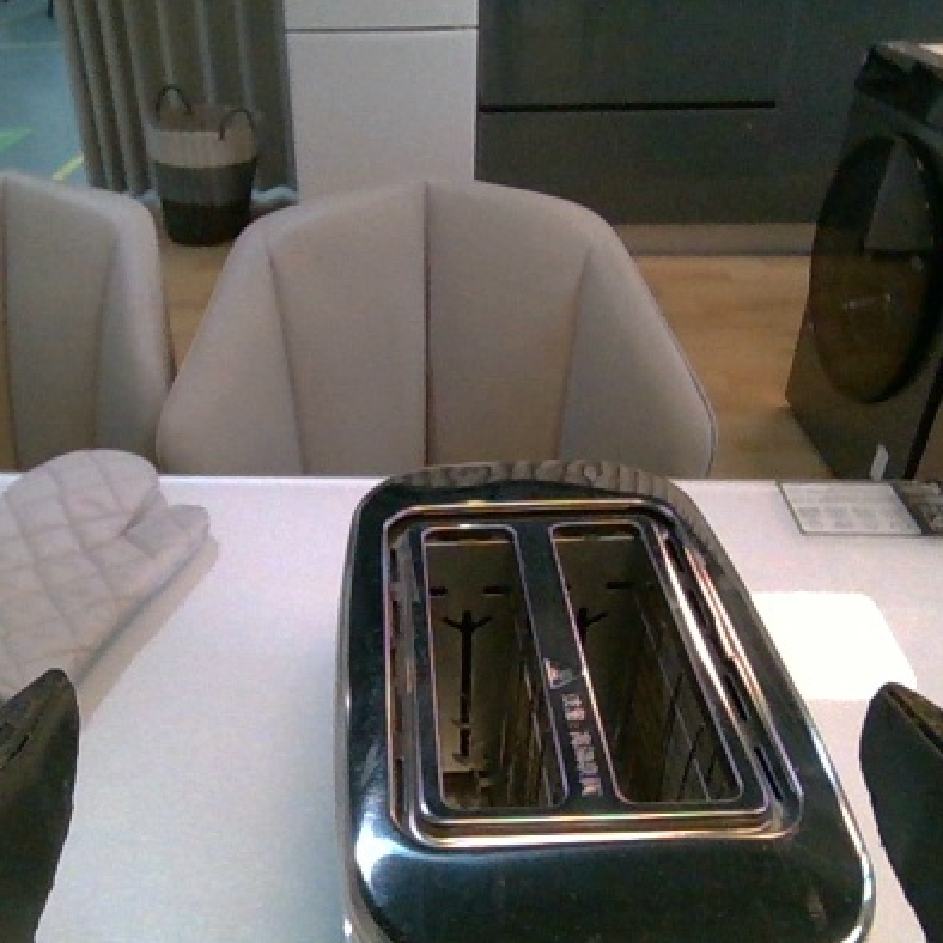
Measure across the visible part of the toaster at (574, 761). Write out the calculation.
Physical size ≈ 15.1 cm
Edge pixels: (338, 761), (826, 761)
Size in pixels = 826 - 338 = 488 px
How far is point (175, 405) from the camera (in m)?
0.838
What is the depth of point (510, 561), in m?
0.395
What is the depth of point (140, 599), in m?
0.619
